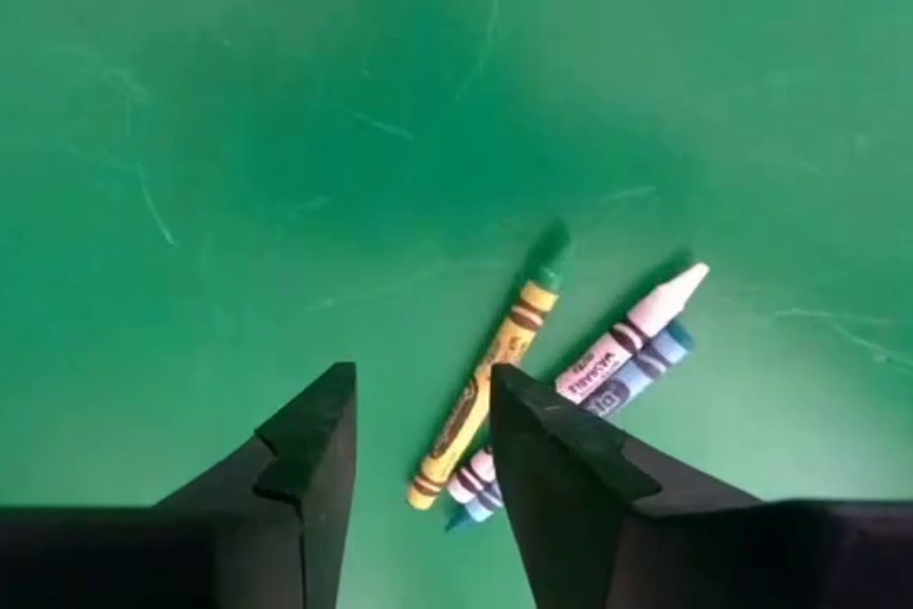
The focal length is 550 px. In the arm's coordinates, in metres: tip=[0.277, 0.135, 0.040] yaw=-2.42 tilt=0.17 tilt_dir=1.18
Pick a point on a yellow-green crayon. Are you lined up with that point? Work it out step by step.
Yellow-green crayon: pixel (464, 413)
Going straight down, the gripper lands at: (448, 308)
Gap right in the image ≈ 0.006 m
Gap up in the image ≈ -0.029 m
Image right, in the arm's axes = (cos(yaw), sin(yaw)) = (cos(-2.42), sin(-2.42)) = (-0.751, -0.661)
Image up, in the arm's axes = (-sin(yaw), cos(yaw)) = (0.661, -0.751)
Move = gap right × image right + gap up × image up = 0.006 × (-0.751, -0.661) + (-0.029) × (0.661, -0.751) = (-0.024, 0.018) m
Goal = tip + move = (0.277, 0.135) + (-0.024, 0.018) = (0.253, 0.153) m
Distance to move = √((-0.024)² + 0.018²) = 0.030 m
Lined up (within 0.02 m)? 0.030 ≥ 0.02, so no
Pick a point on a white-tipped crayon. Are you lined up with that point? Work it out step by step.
White-tipped crayon: pixel (638, 335)
Going straight down, the gripper lands at: (448, 308)
Gap right in the image ≈ 0.047 m
Gap up in the image ≈ -0.003 m
Image right, in the arm's axes = (cos(yaw), sin(yaw)) = (cos(-2.42), sin(-2.42)) = (-0.751, -0.661)
Image up, in the arm's axes = (-sin(yaw), cos(yaw)) = (0.661, -0.751)
Move = gap right × image right + gap up × image up = 0.047 × (-0.751, -0.661) + (-0.003) × (0.661, -0.751) = (-0.037, -0.029) m
Goal = tip + move = (0.277, 0.135) + (-0.037, -0.029) = (0.240, 0.106) m
Distance to move = √((-0.037)² + (-0.029)²) = 0.047 m
Lined up (within 0.02 m)? 0.047 ≥ 0.02, so no
